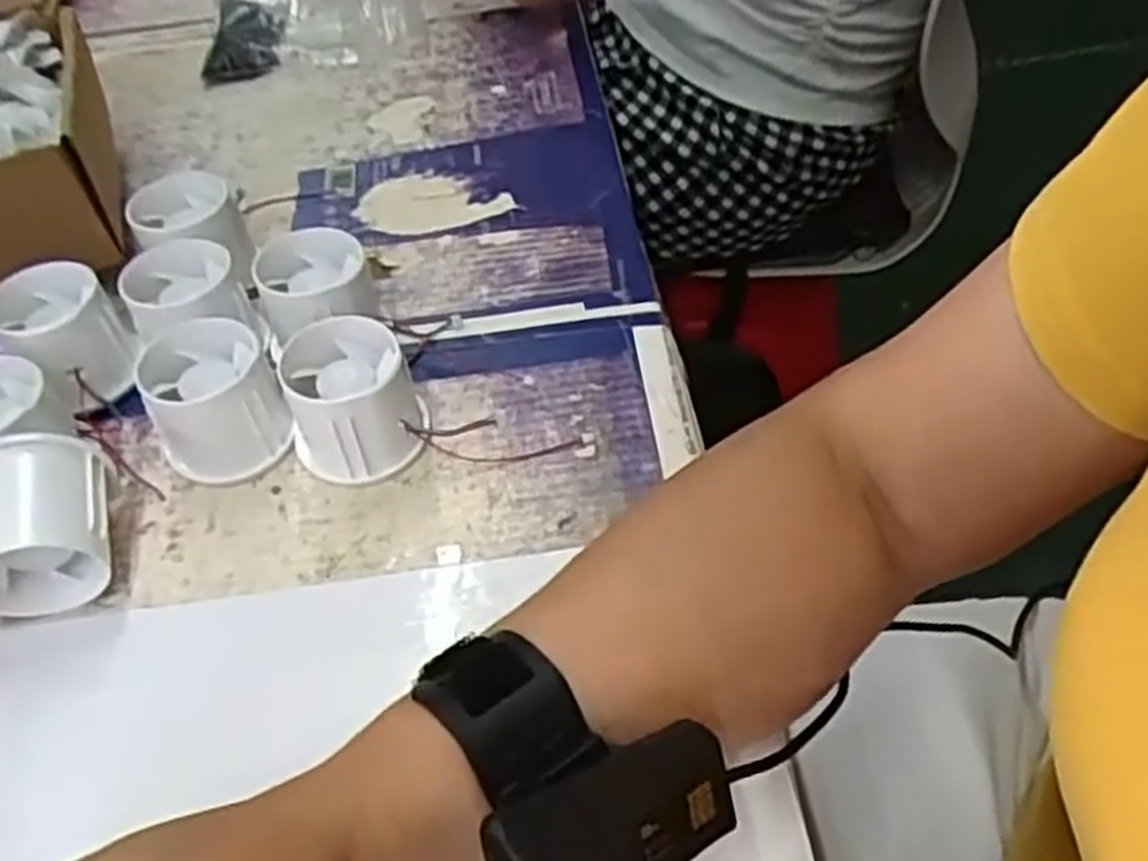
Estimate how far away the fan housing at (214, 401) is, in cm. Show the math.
Opposite edges: (180, 322), (248, 479)
Actual size ≈ 7.4 cm
Size in pixels = √((248 - 180)² + (479 - 322)²) = 171 px
Focal length ≈ 970 px
Distance = focal length × actual size / size in pixels = 970 × 7.4 / 171 = 42.0 cm
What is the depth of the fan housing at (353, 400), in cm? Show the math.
Opposite edges: (352, 315), (352, 485)
Actual size ≈ 7.2 cm
Size in pixels = 485 - 315 = 170 px
Distance = focal length × actual size / size in pixels = 970 × 7.2 / 170 = 41.1 cm
